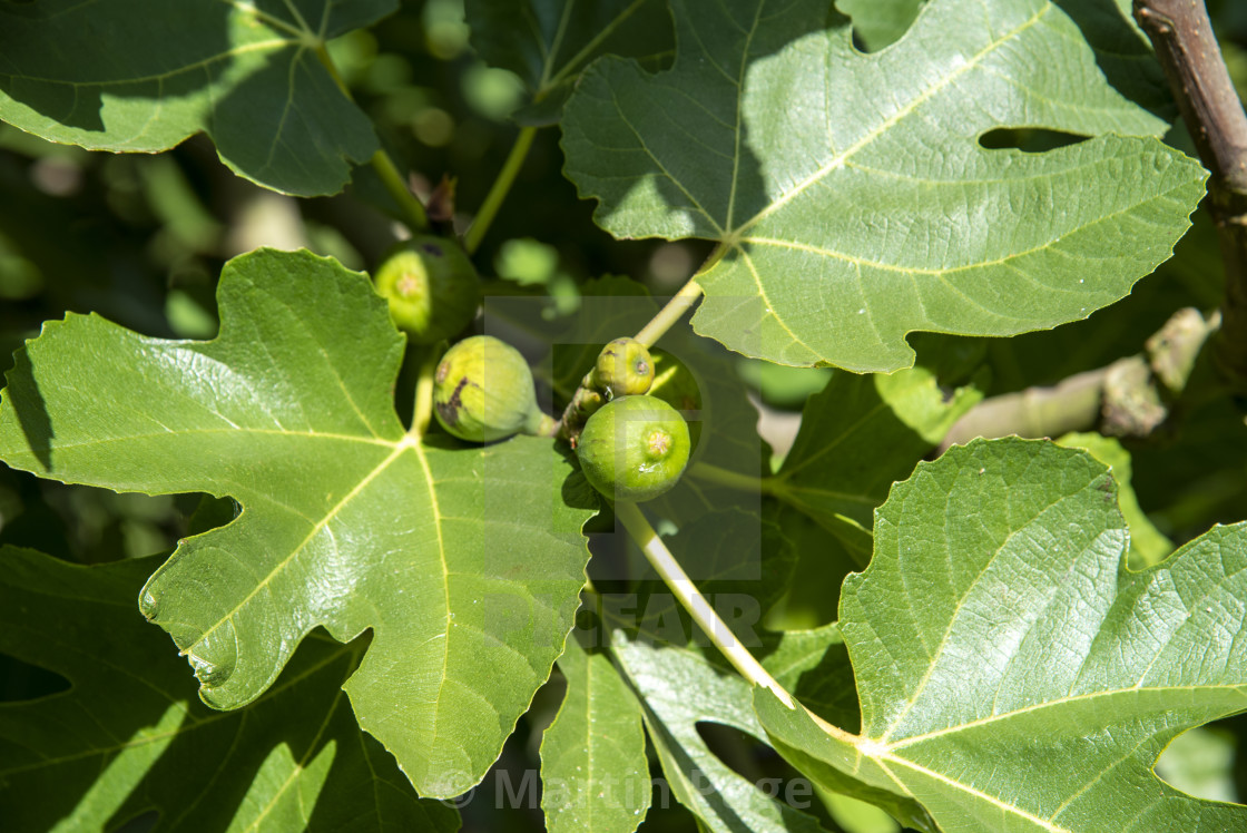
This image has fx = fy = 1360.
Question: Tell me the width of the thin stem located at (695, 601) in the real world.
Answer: 6 millimeters

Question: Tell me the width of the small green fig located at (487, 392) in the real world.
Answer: 29 millimeters

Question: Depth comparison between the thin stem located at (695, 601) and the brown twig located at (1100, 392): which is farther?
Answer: the brown twig

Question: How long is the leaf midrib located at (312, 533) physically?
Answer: 91 millimeters

